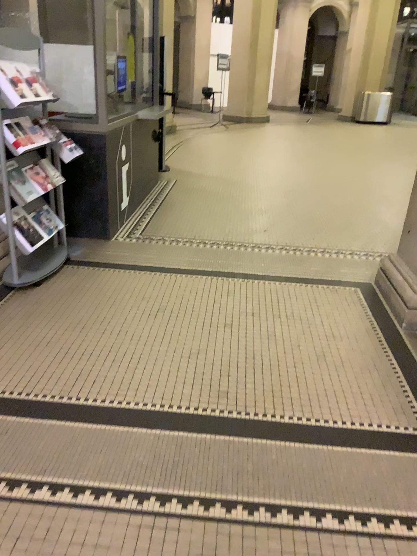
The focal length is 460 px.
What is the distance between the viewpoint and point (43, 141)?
3080 millimetres

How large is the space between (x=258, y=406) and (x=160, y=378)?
52 centimetres

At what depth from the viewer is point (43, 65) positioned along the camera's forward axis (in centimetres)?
336

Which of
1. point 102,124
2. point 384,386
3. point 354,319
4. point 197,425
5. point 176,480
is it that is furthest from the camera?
point 102,124

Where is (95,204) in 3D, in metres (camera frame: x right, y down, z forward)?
(-0.99, -0.60, 4.07)

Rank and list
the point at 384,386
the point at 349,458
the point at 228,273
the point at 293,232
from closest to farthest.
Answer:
the point at 349,458, the point at 384,386, the point at 228,273, the point at 293,232

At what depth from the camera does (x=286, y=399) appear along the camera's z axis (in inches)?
88.3

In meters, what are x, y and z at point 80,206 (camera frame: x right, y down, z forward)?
(-1.11, -0.57, 4.03)

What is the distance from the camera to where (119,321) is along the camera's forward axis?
284 cm

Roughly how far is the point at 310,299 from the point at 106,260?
64.2 inches

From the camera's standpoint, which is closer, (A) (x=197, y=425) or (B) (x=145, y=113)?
(A) (x=197, y=425)

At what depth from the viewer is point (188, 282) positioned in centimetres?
339

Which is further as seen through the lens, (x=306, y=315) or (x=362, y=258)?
(x=362, y=258)

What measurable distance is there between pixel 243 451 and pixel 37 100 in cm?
242

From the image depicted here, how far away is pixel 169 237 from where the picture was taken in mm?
4312

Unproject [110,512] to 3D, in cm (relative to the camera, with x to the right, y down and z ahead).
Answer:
(-34, 85, 162)

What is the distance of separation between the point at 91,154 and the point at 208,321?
1949 millimetres

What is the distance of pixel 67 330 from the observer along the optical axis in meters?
2.72

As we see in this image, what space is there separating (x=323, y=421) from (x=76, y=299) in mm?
1772

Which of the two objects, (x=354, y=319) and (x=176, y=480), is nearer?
(x=176, y=480)

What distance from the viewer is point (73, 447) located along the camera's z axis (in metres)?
1.89

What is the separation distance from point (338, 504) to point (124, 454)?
85 cm

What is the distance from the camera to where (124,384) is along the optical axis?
229cm
